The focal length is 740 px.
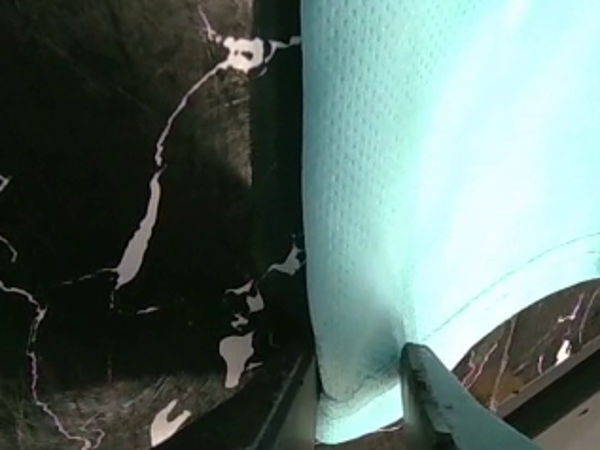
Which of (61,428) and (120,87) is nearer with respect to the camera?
(120,87)

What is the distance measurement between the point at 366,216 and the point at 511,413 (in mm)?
167

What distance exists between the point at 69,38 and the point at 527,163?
10.1 cm

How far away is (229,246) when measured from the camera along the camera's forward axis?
122 mm

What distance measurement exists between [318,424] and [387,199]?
0.057 metres

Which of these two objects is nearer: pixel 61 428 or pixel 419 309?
pixel 61 428

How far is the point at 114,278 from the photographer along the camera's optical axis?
4.38 inches

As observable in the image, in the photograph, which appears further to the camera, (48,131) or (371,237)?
(371,237)

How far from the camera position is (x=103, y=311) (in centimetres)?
11.4

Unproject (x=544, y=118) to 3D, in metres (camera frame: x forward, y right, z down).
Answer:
(0.150, 0.051, -0.022)

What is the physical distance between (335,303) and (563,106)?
2.54 inches

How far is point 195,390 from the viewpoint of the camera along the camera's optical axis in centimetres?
13.8

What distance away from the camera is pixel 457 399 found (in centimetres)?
10.6

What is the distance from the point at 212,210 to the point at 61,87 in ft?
0.104

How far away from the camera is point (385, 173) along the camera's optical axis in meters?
0.124

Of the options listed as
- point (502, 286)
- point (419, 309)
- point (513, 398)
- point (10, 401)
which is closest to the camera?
point (10, 401)

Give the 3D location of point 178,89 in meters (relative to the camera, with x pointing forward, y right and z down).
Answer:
(0.100, -0.016, -0.018)

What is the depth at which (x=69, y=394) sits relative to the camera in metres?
0.119

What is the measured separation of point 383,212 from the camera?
0.128 meters

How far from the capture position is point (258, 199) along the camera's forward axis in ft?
0.391

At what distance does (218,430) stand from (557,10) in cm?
9.6

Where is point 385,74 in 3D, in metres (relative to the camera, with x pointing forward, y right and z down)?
(0.113, 0.013, -0.023)

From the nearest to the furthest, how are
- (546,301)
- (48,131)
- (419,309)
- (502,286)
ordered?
(48,131) → (419,309) → (502,286) → (546,301)
